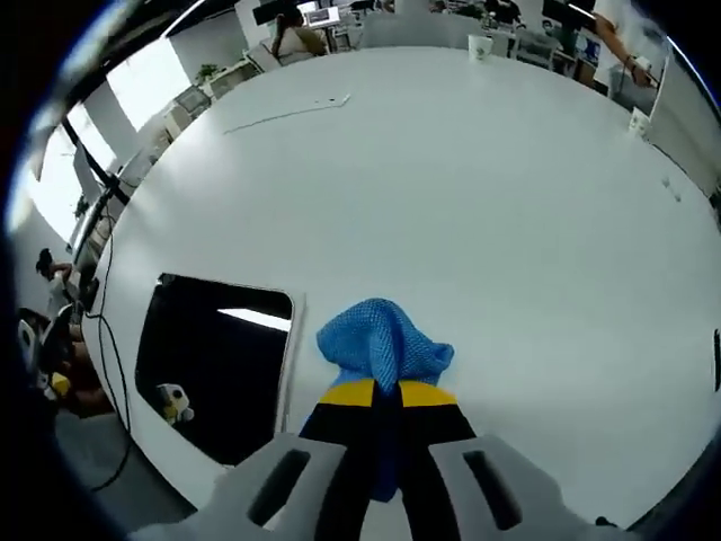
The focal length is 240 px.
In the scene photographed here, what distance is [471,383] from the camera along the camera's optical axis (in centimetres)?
13.2

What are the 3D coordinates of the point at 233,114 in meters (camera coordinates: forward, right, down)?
(0.449, -0.381, -0.431)

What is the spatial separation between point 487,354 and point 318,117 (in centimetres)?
38.9

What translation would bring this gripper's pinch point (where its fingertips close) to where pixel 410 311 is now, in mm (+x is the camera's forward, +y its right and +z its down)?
(31, 13, -29)

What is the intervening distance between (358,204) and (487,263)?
122mm

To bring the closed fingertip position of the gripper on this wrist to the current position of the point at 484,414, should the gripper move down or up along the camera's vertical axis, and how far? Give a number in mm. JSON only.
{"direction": "down", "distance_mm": 36}

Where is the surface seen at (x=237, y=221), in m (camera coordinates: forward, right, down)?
(0.227, -0.152, -0.058)

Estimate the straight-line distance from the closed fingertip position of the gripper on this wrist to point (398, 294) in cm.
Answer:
5.5

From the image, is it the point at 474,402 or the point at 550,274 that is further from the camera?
the point at 550,274

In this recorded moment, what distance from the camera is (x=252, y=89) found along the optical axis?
564 millimetres

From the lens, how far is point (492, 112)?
0.889 feet

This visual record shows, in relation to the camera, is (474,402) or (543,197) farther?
(543,197)

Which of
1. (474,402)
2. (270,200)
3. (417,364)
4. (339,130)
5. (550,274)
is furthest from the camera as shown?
(339,130)

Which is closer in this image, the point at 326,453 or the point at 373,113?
the point at 326,453

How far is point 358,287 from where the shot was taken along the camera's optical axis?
0.563 feet

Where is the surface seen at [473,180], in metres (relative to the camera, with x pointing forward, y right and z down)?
(0.206, 0.098, -0.091)

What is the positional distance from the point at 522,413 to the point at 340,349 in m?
0.129

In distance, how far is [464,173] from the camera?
21.2 centimetres

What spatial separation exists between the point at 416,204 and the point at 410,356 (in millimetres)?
139

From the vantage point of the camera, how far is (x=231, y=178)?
10.80 inches

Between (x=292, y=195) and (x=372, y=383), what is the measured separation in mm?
204

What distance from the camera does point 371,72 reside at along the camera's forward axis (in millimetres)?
406

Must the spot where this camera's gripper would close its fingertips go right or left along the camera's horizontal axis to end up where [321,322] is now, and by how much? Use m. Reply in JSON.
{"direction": "left", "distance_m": 0.049}

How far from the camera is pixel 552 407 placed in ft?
0.365

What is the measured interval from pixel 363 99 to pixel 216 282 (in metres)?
0.358

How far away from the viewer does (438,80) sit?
344mm

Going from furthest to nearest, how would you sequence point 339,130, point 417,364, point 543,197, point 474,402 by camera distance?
point 339,130, point 543,197, point 474,402, point 417,364
